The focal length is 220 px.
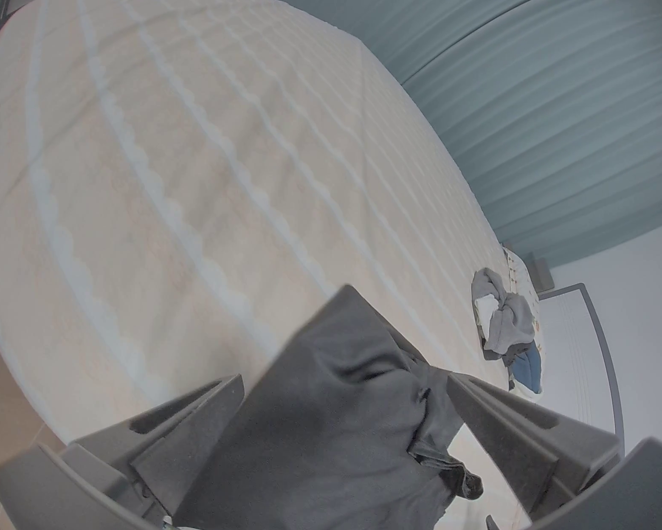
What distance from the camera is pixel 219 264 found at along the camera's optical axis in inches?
5.90

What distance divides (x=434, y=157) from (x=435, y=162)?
0.120 feet

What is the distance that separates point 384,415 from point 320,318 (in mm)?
112

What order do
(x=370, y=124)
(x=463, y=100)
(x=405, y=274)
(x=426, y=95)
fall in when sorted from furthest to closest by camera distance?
(x=426, y=95)
(x=463, y=100)
(x=370, y=124)
(x=405, y=274)

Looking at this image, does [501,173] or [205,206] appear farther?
[501,173]

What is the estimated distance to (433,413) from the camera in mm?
222

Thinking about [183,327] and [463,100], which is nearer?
[183,327]

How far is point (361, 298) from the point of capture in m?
0.213

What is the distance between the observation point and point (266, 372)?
0.143 meters

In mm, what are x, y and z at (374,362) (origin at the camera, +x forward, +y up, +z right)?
(192, -91, 40)

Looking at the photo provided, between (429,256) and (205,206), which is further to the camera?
(429,256)

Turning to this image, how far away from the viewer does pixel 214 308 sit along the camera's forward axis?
0.138 m

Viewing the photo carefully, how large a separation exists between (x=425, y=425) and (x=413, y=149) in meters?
0.620

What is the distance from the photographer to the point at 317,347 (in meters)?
0.167

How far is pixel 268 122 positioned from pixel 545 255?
77.97 inches

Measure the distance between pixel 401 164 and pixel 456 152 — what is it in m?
1.161

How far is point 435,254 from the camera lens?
39.2 centimetres

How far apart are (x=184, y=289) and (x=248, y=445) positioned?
0.356 feet

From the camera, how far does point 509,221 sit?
1.272 m

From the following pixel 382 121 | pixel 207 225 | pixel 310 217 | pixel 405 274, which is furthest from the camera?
pixel 382 121

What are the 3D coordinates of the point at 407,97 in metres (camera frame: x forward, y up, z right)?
(0.874, 0.809, 0.357)

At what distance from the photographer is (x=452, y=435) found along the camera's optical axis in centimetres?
23.9

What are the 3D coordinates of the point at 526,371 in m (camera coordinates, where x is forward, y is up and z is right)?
(0.481, -0.325, 0.594)
